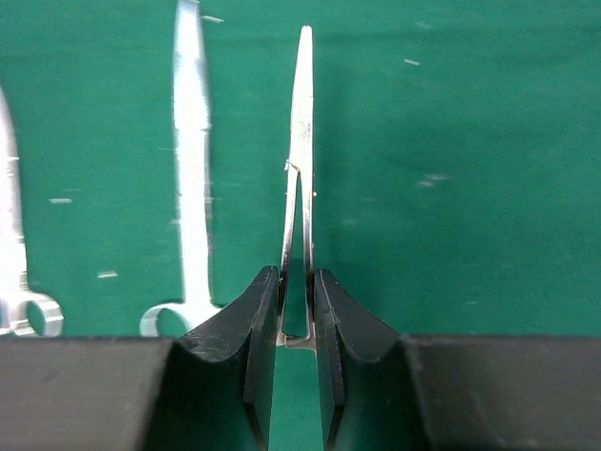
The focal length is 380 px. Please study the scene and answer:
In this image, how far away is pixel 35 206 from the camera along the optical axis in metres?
0.179

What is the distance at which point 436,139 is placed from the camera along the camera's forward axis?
13.4cm

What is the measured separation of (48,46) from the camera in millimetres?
160

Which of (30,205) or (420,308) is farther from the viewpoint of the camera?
(30,205)

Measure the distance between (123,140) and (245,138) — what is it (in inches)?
2.23

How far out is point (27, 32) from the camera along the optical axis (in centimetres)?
16.1

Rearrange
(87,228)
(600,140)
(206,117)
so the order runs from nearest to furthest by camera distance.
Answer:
(600,140), (206,117), (87,228)

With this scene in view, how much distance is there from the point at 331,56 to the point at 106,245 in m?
0.130

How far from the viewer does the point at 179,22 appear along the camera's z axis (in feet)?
0.477

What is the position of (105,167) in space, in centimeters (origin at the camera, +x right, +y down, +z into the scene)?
(-8.7, -2.6, 16.6)

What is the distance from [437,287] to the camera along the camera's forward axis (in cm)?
14.4

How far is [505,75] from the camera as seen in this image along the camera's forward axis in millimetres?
125

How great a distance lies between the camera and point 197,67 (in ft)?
0.484

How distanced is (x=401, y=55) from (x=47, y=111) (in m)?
0.155

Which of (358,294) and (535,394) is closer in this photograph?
(535,394)

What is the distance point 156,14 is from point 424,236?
0.448 feet

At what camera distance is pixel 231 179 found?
15.4 cm

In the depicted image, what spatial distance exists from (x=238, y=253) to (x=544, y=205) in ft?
0.385

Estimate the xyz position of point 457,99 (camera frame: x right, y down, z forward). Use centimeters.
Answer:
(5.5, -4.4, 13.0)

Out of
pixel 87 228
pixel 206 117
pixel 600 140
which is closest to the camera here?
pixel 600 140

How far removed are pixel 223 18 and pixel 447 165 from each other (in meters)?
0.100

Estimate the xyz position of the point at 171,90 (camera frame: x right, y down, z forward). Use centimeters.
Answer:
(-5.3, -5.5, 15.2)

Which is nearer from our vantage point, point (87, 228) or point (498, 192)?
point (498, 192)
